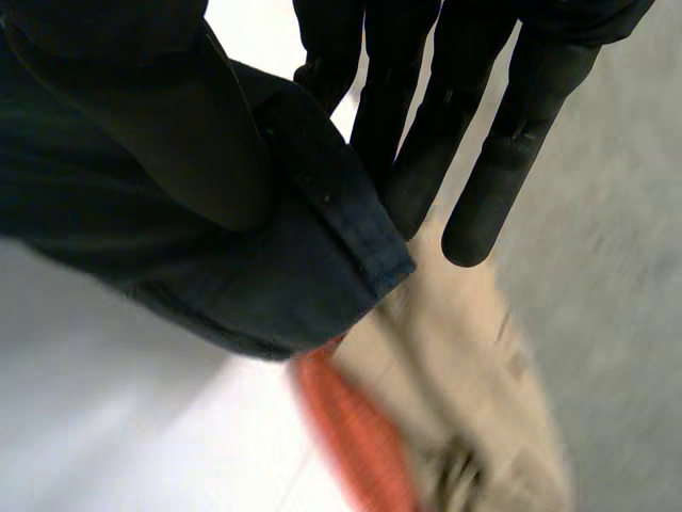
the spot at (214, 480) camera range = 21.6 centimeters.
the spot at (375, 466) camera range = 26.8 centimeters.
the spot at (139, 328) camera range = 21.4 centimeters.
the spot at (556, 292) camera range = 63.2 centimeters.
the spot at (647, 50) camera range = 48.8 centimeters.
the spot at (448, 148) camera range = 13.5 centimeters.
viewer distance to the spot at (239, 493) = 22.4 centimeters.
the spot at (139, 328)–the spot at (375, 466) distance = 16.9 centimeters.
